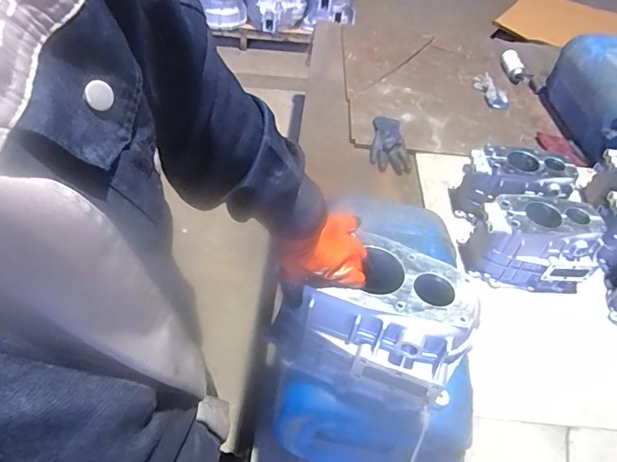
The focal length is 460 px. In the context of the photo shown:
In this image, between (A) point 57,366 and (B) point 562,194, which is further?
(B) point 562,194

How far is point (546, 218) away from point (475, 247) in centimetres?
16.3

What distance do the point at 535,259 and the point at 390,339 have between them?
23.39 inches

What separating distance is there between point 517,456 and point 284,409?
443 millimetres

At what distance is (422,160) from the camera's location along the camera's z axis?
4.523 ft

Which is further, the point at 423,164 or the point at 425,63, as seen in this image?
the point at 425,63

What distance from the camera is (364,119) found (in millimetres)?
1465

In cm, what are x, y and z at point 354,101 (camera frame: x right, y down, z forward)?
(15.2, -43.8, 155.3)

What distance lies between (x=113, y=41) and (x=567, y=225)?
3.344 feet

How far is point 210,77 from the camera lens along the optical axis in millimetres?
346

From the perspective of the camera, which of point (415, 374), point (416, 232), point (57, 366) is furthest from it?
point (416, 232)

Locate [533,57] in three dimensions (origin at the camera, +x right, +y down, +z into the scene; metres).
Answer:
(0.902, -0.697, 1.889)

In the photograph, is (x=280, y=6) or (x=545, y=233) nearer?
(x=545, y=233)

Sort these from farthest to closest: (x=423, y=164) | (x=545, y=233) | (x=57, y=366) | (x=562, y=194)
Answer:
(x=423, y=164), (x=562, y=194), (x=545, y=233), (x=57, y=366)

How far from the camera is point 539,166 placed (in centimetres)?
112.4

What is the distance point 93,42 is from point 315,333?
0.465m

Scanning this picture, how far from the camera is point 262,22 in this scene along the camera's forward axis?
2.484m

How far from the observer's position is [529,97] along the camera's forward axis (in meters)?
1.673

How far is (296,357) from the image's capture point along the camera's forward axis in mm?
643

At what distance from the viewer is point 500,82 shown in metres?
1.732

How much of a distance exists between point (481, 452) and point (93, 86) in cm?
85.2

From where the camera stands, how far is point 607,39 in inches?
55.52

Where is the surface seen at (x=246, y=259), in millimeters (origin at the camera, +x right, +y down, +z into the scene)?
(-212, 98, 1559)
